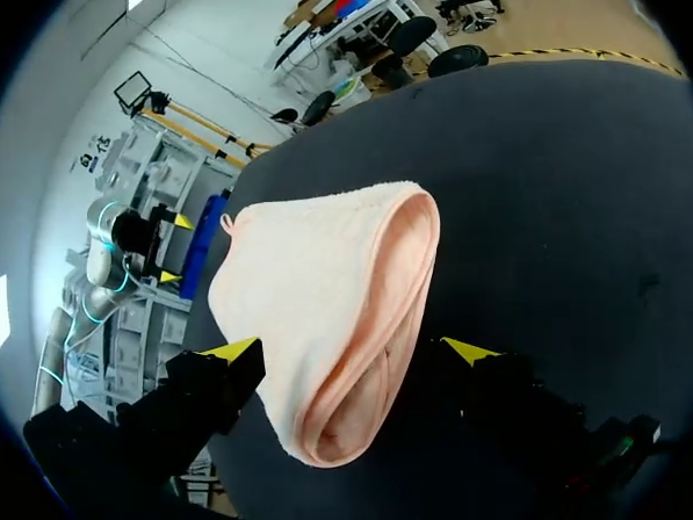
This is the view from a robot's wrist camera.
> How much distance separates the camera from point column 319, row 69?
Maybe 2.02 m.
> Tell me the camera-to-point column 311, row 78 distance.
Close to 2.02 m.
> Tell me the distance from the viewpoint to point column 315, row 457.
About 0.11 m.
